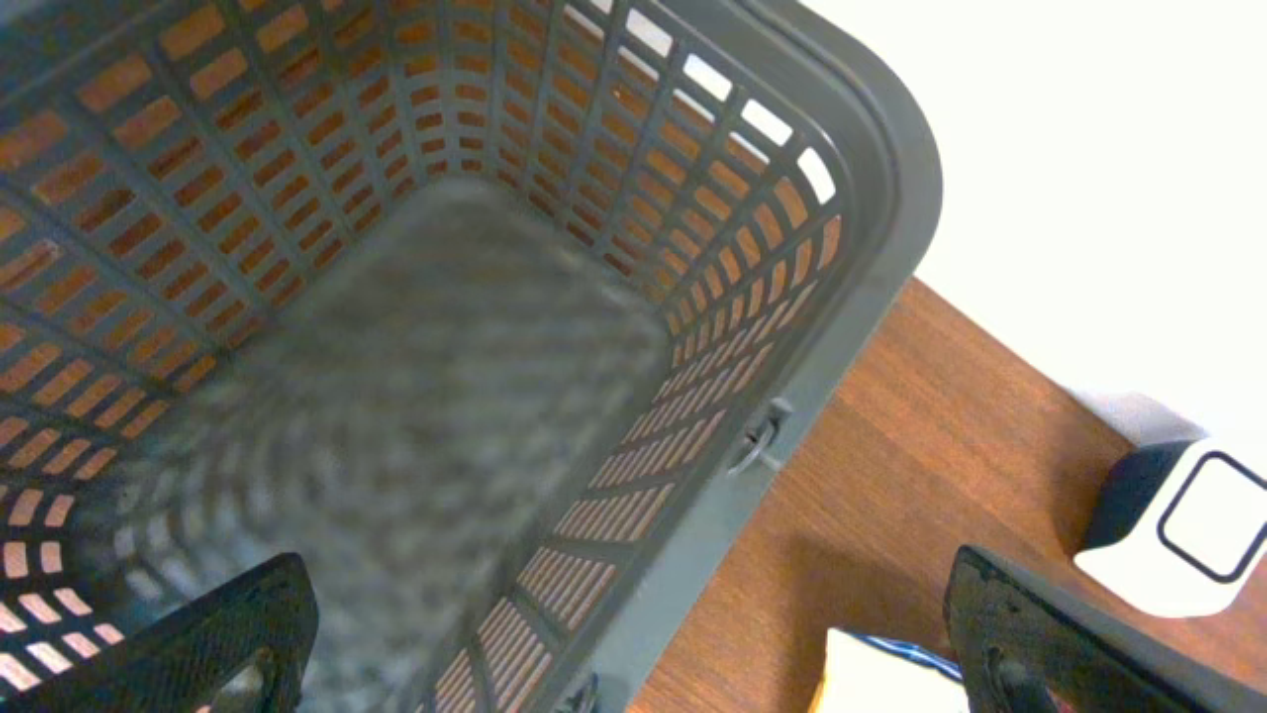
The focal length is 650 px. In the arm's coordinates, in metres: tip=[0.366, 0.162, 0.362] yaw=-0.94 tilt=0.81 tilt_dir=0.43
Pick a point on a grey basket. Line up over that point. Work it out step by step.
Grey basket: at (596, 191)
Going straight down, the gripper lands at: (530, 580)
Offset right in the image ≈ 0.029 m
Offset up in the image ≈ 0.247 m
Image right, in the arm's axes = (cos(yaw), sin(yaw)) = (cos(-0.94), sin(-0.94)) = (0.590, -0.808)
Image up, in the arm's axes = (-sin(yaw), cos(yaw)) = (0.808, 0.590)
Move = offset right × image right + offset up × image up = 0.029 × (0.590, -0.808) + 0.247 × (0.808, 0.590) = (0.217, 0.122) m
New position = tip + move = (0.366, 0.162) + (0.217, 0.122) = (0.583, 0.284) m
Distance to move = √(0.217² + 0.122²) = 0.249 m
Already lined up (within 0.02 m)? 0.249 ≥ 0.02, so no
